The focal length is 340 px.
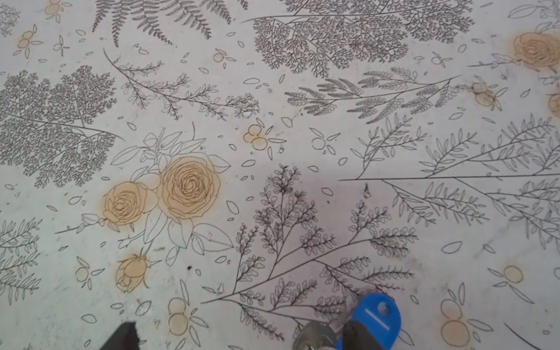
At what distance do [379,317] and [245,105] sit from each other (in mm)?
138

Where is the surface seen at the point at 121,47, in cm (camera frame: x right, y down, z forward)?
(-12.2, -9.1, 24.1)

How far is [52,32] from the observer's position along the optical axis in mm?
247

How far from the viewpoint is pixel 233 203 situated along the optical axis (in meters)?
0.202

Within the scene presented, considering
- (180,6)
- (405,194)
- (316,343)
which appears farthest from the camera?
(180,6)

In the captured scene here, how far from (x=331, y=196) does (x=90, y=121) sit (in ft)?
0.554

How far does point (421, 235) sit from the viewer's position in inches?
7.71

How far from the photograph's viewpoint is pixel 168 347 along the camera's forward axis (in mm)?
176

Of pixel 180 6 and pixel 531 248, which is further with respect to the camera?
pixel 180 6

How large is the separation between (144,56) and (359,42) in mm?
156

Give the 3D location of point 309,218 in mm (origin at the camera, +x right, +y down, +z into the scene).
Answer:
(15, 23, 199)

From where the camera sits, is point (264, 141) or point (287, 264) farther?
point (264, 141)

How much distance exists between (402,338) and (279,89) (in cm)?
15.0

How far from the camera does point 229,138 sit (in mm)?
215

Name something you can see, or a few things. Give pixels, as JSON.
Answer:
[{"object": "keys", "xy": [375, 319]}]

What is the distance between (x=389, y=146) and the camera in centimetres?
21.3

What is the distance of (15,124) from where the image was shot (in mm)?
220

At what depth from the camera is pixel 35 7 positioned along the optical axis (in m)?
0.256
